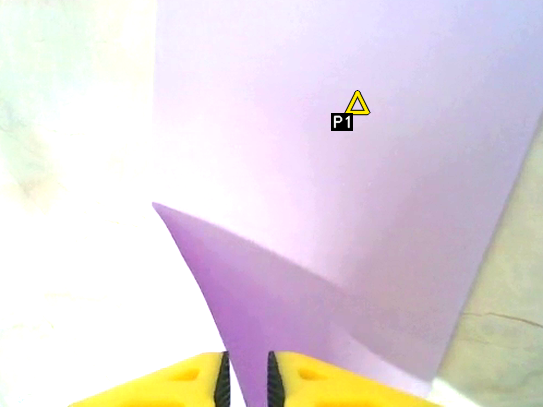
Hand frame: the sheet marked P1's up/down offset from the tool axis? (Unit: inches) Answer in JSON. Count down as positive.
{"down_in": -2.1}

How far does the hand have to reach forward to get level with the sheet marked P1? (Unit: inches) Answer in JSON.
{"result_in": 0.9}

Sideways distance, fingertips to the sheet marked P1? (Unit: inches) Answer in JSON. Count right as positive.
{"right_in": 0.9}

